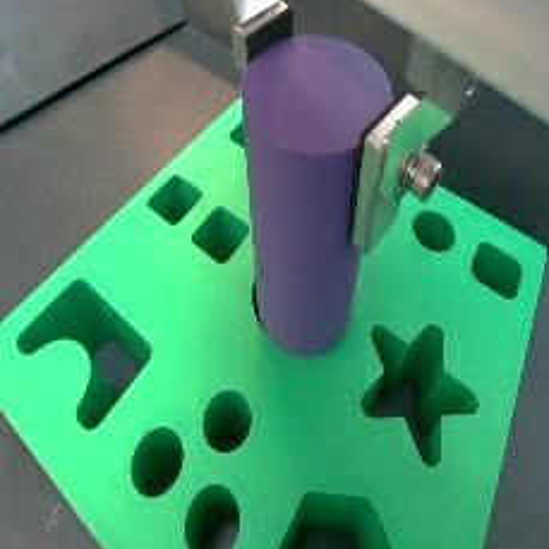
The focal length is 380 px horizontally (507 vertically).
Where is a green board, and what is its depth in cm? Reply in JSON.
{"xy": [145, 377], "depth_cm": 17.8}
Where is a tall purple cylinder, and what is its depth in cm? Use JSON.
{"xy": [308, 101], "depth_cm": 12.1}
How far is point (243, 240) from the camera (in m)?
0.239
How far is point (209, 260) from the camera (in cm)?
21.4
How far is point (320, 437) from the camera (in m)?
0.167
